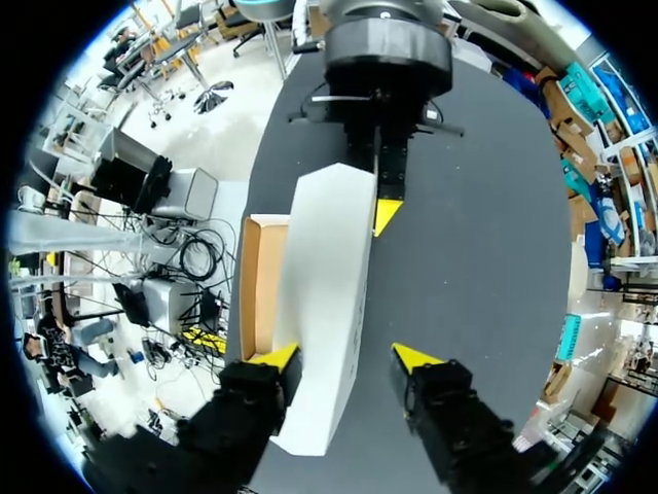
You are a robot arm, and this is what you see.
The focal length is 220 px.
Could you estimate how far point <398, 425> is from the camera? Around 282 millimeters.
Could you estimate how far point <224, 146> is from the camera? Around 1074 millimeters.
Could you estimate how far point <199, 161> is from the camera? Around 1071 millimeters.
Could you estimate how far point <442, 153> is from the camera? Around 295 millimeters.
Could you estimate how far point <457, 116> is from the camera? Around 299 millimeters.
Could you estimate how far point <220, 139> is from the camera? Around 1079 millimeters.
